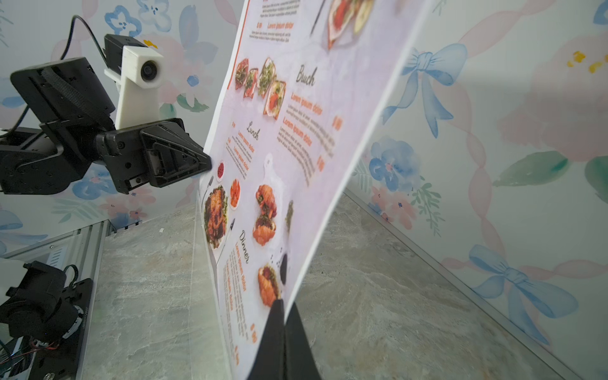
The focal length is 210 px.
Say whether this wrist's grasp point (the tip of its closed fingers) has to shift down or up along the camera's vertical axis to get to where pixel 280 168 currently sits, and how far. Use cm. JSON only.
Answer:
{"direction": "up", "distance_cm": 6.2}

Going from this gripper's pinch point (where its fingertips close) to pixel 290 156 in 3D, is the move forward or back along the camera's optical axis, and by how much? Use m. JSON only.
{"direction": "forward", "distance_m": 0.019}

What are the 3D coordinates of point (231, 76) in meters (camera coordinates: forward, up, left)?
(0.216, 0.108, 0.061)

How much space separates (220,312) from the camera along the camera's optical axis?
15.9 cm

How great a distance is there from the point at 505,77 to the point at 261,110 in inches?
16.19

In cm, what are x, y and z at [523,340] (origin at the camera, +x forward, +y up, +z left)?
(39.3, -25.8, -43.3)

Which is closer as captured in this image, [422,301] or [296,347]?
[296,347]

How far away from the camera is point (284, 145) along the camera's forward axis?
121 mm

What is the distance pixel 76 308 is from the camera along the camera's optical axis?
1.447ft

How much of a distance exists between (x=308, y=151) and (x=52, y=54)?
2.198ft

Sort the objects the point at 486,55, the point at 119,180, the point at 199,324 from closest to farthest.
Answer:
the point at 119,180 < the point at 486,55 < the point at 199,324

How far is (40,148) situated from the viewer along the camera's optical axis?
0.24 metres

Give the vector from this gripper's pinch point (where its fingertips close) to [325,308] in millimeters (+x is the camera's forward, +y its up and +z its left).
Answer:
(348, -180, -71)

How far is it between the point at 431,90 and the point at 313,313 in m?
0.48

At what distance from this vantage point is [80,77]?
22.8 centimetres

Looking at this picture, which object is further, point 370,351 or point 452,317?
point 452,317

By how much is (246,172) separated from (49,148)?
25.9cm

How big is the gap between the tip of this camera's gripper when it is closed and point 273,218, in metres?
0.05

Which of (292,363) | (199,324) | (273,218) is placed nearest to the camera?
(292,363)

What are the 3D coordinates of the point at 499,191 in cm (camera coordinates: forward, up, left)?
(38.0, -0.2, -37.5)

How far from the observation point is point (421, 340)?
1.296 feet

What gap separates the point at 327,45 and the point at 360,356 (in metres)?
0.46

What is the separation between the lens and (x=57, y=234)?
0.62m

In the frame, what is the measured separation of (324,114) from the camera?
0.09 meters

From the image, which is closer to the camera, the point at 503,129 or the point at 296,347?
the point at 296,347

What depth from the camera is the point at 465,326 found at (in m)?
0.41

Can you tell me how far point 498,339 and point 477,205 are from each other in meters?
0.23
